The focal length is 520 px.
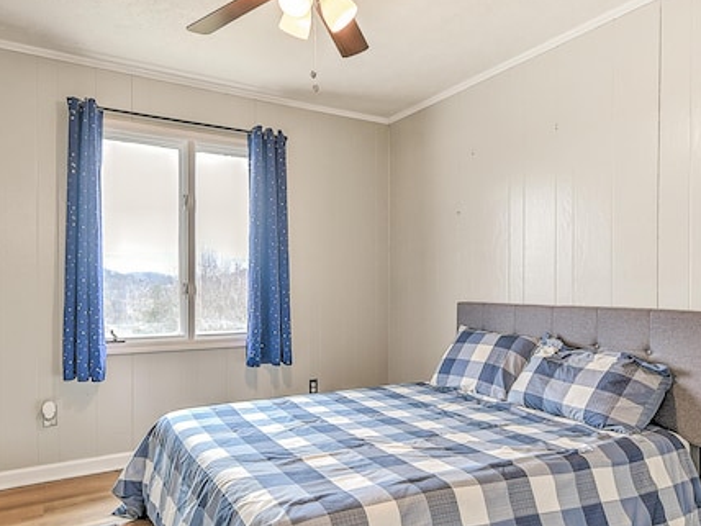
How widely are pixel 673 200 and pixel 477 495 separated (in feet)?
5.74

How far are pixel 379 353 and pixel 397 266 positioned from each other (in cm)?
73

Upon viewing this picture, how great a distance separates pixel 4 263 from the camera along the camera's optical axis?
2843mm

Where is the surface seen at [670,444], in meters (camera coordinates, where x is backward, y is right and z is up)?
(-2.20, 1.30, -0.75)

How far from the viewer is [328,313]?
13.3ft

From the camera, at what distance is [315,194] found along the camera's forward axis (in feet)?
13.2

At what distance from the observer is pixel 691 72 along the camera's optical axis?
252 cm

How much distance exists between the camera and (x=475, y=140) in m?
3.59

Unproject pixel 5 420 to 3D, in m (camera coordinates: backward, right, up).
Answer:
(-2.81, -2.01, -0.91)

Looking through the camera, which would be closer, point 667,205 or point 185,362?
point 667,205

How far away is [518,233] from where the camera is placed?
129 inches

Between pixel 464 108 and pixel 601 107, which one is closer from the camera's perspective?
pixel 601 107

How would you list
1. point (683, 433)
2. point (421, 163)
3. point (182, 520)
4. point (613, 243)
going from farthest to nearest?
1. point (421, 163)
2. point (613, 243)
3. point (683, 433)
4. point (182, 520)

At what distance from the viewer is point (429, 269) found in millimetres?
3945

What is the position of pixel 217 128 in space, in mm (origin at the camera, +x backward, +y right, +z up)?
(-3575, -936, 929)

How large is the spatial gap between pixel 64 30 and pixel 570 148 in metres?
2.86

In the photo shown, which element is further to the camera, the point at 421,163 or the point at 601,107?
the point at 421,163

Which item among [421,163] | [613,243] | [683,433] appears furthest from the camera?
[421,163]

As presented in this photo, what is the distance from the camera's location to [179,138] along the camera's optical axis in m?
3.44

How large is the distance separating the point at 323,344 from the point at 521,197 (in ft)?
5.89

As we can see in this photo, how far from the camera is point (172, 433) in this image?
7.18ft

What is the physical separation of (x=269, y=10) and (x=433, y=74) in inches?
49.9

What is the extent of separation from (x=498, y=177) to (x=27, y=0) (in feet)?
9.17
